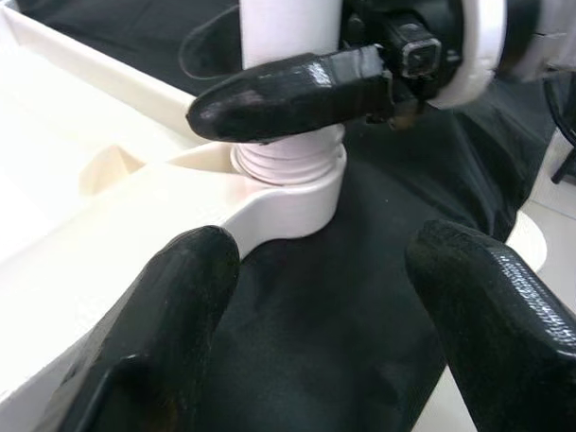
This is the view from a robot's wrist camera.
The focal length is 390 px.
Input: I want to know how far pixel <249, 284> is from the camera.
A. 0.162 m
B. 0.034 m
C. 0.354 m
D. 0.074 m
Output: A
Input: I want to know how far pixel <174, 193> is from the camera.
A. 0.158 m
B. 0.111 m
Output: A
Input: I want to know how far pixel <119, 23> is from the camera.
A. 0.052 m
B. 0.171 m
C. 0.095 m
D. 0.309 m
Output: D
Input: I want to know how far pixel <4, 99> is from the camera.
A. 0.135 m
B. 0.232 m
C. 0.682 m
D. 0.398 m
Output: B
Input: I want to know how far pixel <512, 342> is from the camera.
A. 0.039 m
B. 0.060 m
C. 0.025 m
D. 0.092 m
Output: B
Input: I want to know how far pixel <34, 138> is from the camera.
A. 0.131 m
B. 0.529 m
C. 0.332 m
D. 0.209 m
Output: D
